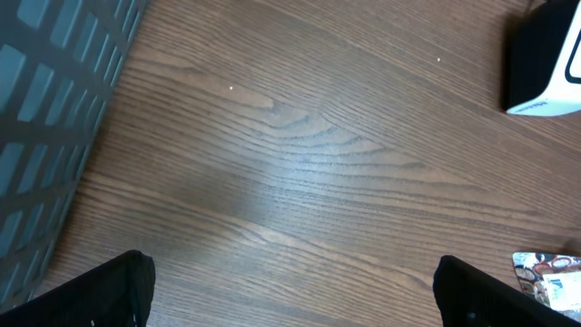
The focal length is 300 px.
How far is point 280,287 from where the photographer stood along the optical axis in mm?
300

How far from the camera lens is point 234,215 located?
0.947 feet

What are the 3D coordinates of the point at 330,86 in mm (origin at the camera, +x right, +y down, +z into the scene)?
(41, -81, 309)

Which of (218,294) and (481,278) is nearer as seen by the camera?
(481,278)

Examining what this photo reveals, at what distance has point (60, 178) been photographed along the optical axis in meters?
0.189

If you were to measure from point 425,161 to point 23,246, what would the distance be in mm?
355

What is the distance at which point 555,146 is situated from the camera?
380 millimetres

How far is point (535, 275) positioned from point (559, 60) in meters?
0.248

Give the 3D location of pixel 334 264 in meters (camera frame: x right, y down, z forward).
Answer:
(0.046, 0.107, 0.313)

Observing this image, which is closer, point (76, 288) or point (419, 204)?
point (76, 288)

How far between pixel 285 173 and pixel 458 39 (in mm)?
260

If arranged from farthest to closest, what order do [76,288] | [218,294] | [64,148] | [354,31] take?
[354,31]
[218,294]
[64,148]
[76,288]

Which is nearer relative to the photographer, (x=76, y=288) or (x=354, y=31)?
(x=76, y=288)

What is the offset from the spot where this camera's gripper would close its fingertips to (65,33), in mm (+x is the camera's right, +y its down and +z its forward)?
(-103, -94, 39)

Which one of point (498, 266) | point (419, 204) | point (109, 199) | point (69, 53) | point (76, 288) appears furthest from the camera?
point (498, 266)

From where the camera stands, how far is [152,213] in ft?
0.891

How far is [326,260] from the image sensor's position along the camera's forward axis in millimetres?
311

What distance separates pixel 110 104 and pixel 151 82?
1.60 inches

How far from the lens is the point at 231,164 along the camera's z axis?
0.942 feet

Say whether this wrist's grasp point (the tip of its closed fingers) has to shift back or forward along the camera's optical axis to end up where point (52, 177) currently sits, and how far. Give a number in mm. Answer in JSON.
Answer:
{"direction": "forward", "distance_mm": 81}

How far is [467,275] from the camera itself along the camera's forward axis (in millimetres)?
80

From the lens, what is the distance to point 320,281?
0.309 meters

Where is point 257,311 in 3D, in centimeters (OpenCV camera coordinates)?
(-3.4, 14.8, 29.5)

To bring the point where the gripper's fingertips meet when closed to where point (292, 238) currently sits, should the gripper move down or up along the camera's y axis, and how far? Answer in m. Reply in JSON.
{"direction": "down", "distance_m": 0.042}

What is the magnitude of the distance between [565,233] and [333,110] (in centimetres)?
35.8

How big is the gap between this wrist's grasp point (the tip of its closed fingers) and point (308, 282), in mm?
230

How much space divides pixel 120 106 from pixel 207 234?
0.464 feet
